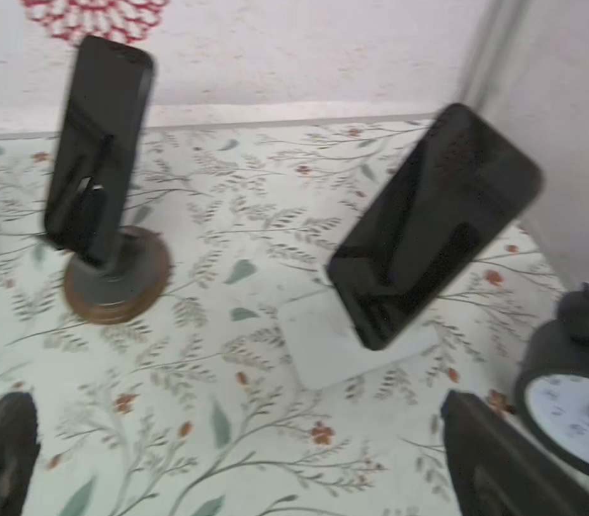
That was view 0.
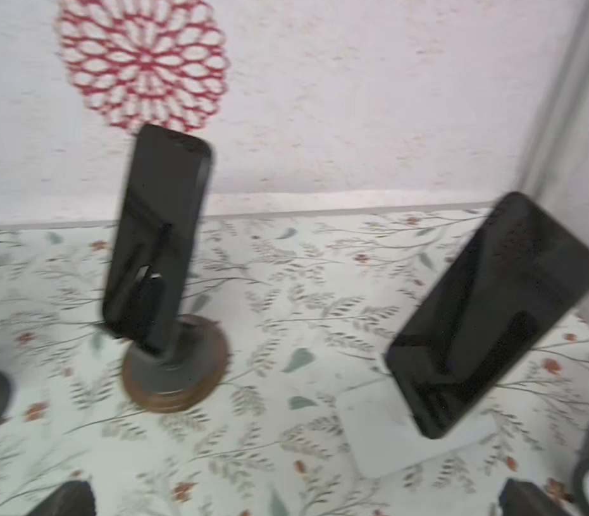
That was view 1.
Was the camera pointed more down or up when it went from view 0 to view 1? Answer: up
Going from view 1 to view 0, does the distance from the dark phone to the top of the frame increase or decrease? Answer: decrease
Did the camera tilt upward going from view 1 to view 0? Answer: no
